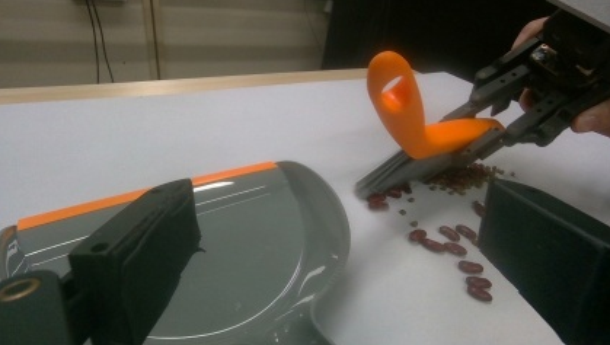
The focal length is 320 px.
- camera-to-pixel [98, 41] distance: 116.1 cm
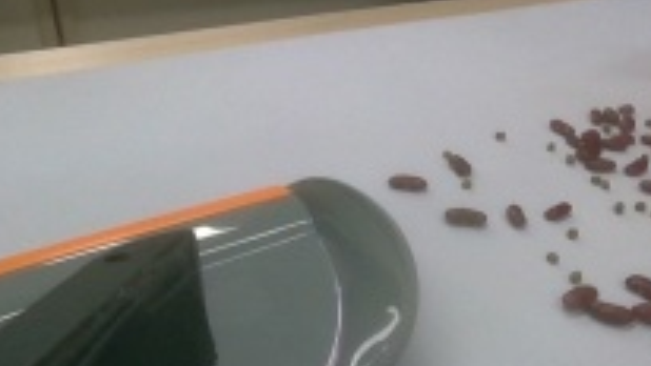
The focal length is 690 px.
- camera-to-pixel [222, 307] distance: 23.8 cm
